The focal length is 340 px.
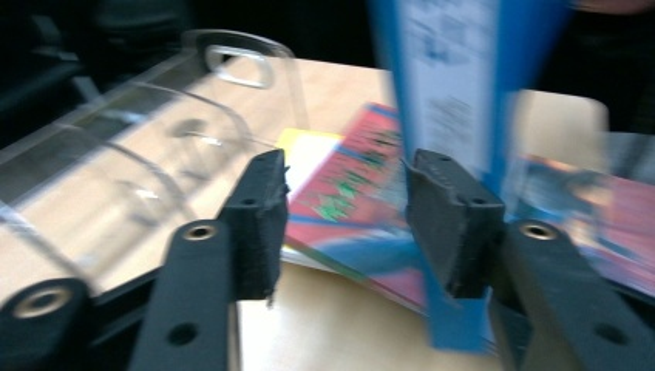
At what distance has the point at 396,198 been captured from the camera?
0.252 m

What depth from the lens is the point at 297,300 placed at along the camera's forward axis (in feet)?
0.934

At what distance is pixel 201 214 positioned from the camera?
366mm

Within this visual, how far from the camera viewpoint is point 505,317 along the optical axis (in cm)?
6.7

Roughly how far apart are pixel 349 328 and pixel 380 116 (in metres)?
0.193

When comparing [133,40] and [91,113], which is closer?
[91,113]

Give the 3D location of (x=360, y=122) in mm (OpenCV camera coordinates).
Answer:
(32, -60, 322)

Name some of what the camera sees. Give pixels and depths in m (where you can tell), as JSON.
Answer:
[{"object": "flat colourful book", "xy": [363, 232], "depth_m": 0.234}, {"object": "blue book", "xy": [448, 85]}]

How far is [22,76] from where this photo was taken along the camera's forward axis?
52.37 inches

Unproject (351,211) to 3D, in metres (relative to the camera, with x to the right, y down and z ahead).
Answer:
(0.018, 0.019, 0.249)

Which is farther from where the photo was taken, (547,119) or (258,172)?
(547,119)

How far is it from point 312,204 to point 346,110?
26.3 centimetres

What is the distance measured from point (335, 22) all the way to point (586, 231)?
127.6cm

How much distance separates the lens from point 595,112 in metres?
0.433

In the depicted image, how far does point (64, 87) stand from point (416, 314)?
66.05 inches

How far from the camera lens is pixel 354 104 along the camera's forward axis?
1.636 feet

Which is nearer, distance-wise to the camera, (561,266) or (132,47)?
(561,266)

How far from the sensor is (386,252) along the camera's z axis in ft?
0.717
